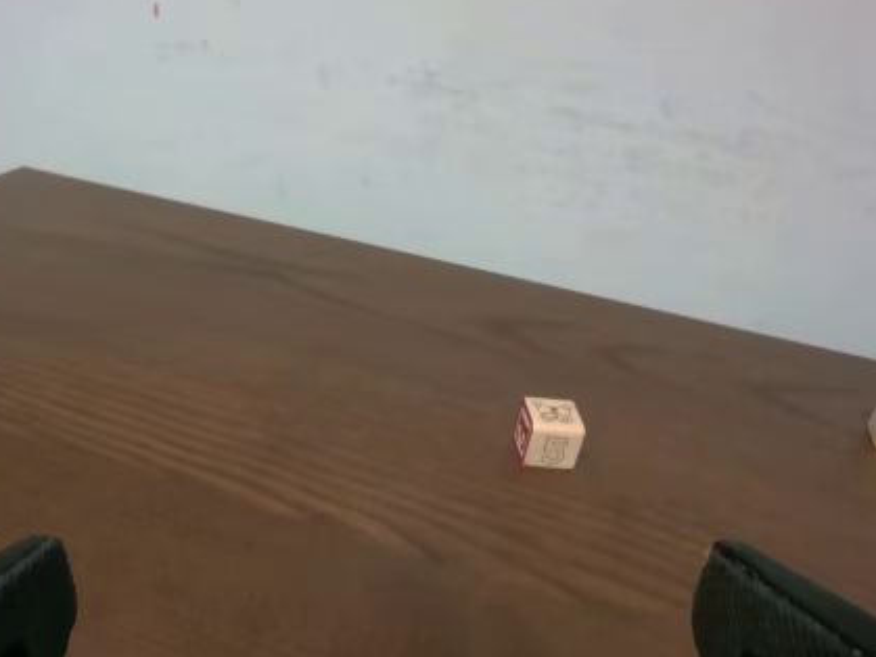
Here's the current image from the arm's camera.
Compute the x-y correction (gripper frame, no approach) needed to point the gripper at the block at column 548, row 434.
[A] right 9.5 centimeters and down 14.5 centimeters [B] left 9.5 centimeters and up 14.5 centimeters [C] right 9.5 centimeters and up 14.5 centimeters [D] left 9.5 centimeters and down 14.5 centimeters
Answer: A
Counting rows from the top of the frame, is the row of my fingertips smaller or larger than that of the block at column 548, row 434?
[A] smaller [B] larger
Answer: B
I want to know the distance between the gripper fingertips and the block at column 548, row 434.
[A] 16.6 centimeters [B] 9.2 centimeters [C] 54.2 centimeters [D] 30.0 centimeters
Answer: D
